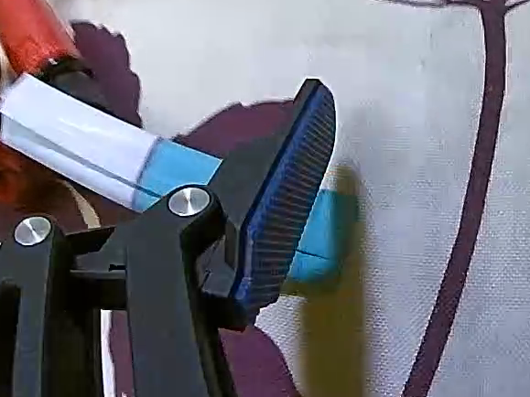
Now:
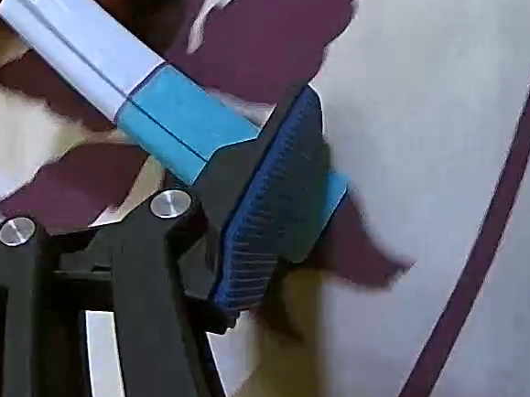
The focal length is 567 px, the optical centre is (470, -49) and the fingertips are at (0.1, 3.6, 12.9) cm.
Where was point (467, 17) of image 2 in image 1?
[390, 169]
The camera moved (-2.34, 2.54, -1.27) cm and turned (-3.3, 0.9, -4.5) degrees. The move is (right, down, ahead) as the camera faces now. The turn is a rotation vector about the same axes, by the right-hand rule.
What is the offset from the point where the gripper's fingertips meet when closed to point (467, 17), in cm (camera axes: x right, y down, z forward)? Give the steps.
Same point in image 1: (390, 169)
Lens distortion: too large to triangulate
Estimated depth ~ 13.8 cm
Right of the camera = (x - centre x) * depth / focal length = (467 - 470) * 13.8 / 567 = -0.1 cm
Down from the camera = (y - centre y) * depth / focal length = (17 - (-49)) * 13.8 / 567 = 1.6 cm
From the fingertips = (right, down, depth) - fingertips = (-0.1, 1.6, 13.8) - (0.1, 3.6, 12.9) = (-0.2, -2.0, 0.9) cm
Would closing now pinch that exact spot? maybe
